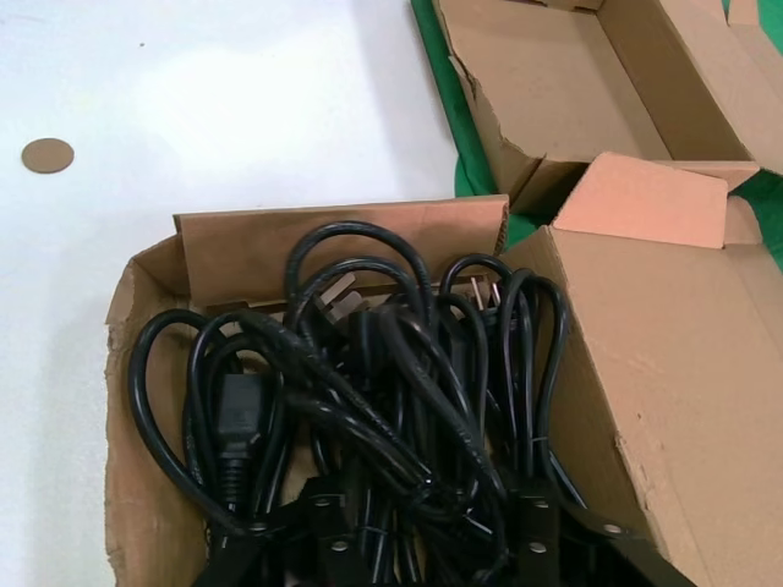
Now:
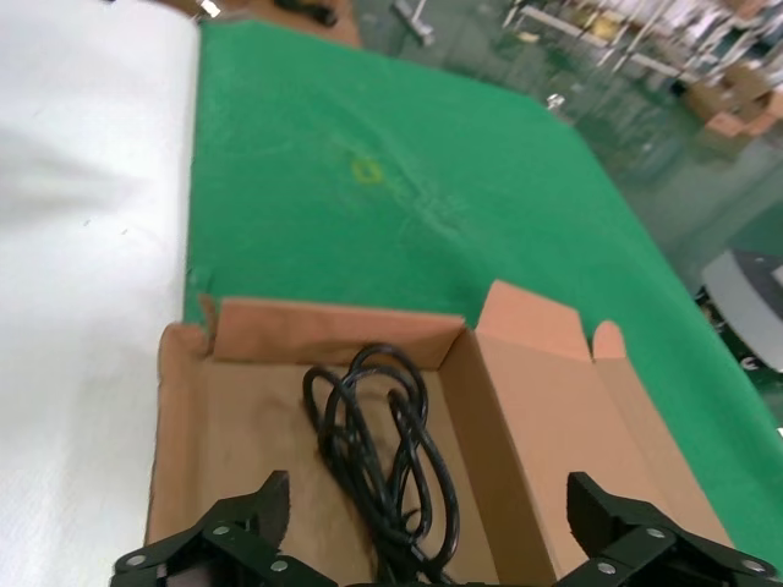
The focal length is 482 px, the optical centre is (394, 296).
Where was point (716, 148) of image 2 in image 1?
out of view
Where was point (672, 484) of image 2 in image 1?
out of view
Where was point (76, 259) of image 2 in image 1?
out of view
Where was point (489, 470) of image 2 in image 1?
[651, 60]
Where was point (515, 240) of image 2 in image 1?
out of view
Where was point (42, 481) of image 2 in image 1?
[351, 47]
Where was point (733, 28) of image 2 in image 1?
out of view
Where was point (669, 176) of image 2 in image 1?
out of view
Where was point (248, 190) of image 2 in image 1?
out of view
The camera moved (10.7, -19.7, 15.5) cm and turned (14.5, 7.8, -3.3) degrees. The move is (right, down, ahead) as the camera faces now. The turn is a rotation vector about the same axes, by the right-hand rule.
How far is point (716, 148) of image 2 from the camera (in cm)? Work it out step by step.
Same point in image 1: out of view, so can't triangulate
Depth by eye ≈ 375.7 cm
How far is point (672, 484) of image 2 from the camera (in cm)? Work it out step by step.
Same point in image 1: out of view, so can't triangulate
Depth by eye ≈ 40.0 cm
